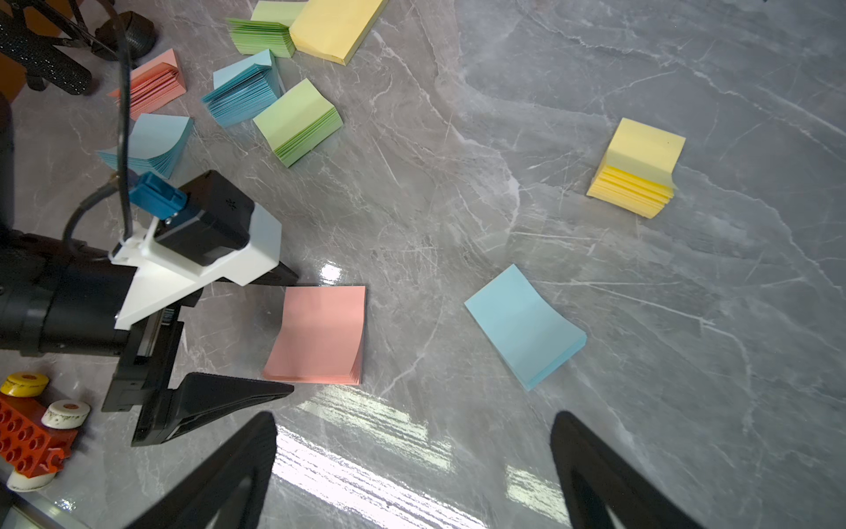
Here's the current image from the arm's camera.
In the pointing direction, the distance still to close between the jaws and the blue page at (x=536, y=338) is 11.0 centimeters.
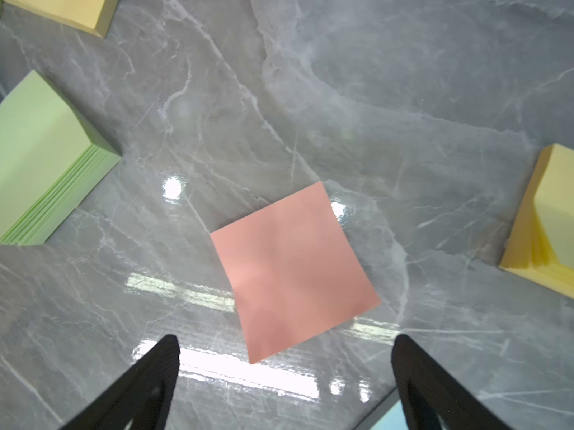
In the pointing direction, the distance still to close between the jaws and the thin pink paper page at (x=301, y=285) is 5.3 centimeters.
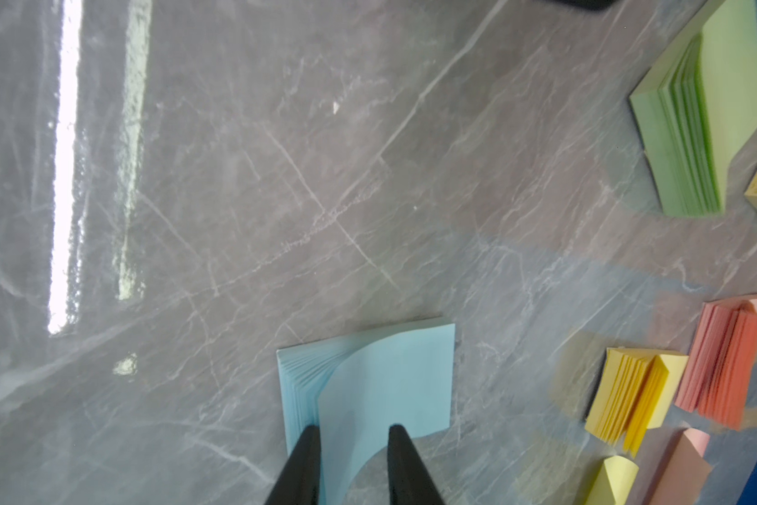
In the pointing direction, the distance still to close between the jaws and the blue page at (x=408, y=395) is 3.4 centimeters.
